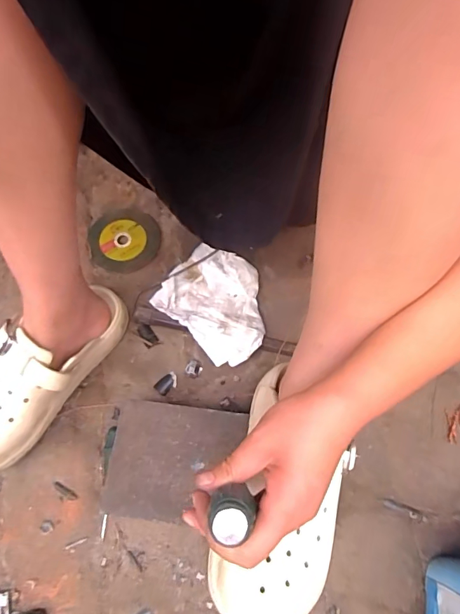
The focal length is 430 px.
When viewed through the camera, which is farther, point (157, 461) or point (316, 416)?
point (157, 461)

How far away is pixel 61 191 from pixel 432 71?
30.6cm

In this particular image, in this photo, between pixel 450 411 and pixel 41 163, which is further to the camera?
pixel 450 411

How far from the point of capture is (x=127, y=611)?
451 mm

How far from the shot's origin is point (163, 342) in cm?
56.7

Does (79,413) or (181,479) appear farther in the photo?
(79,413)

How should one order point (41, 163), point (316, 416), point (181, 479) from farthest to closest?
point (181, 479) > point (41, 163) > point (316, 416)

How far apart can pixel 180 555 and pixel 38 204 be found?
0.394m

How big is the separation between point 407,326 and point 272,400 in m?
0.191

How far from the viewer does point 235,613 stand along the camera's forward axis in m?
0.337

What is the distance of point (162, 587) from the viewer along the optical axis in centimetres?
46.0

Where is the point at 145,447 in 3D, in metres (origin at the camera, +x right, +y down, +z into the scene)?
(-0.091, 0.151, 0.458)

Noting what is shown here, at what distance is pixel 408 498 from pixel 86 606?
37.4 cm

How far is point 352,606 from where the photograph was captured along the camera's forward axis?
1.496 ft

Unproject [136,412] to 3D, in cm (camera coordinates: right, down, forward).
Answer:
(-10.3, 11.6, 47.3)

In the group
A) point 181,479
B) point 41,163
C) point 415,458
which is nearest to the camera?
point 41,163

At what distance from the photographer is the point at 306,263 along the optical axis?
61.2cm

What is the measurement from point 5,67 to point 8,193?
0.362 feet

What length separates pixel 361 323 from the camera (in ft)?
0.998

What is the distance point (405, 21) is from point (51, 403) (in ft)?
1.585

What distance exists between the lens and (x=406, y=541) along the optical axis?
0.481m

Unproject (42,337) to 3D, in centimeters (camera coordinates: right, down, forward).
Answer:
(-19.9, 3.3, 45.3)

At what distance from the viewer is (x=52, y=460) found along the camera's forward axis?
1.654 ft
